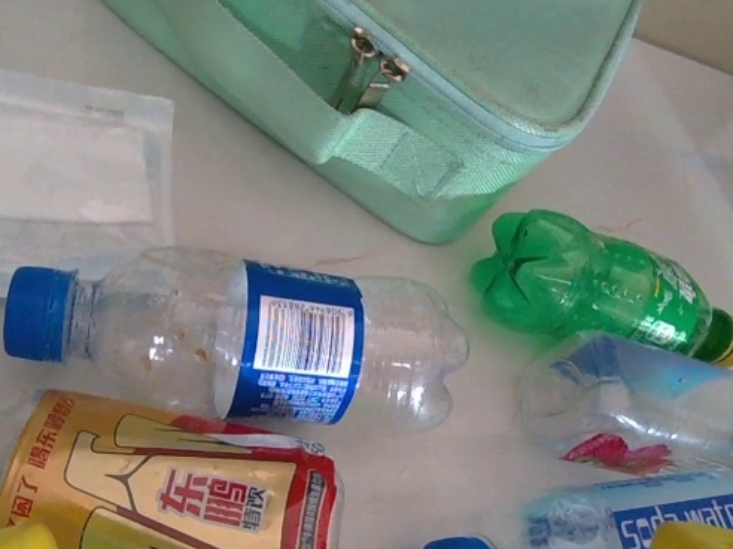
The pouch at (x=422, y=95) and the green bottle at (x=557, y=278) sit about 10.3 centimeters from each other.
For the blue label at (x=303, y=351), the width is 4.0 centimeters.
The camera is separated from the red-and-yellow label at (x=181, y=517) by 15.6 centimeters.
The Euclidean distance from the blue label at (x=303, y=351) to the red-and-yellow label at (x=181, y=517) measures 6.4 centimeters.
